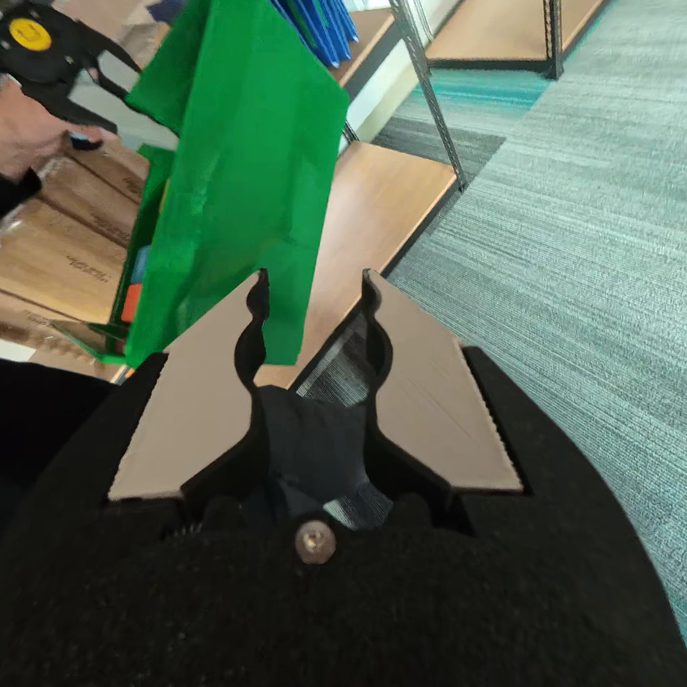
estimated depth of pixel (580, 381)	99.8 cm
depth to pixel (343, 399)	132.4 cm
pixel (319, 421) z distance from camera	44.7 cm
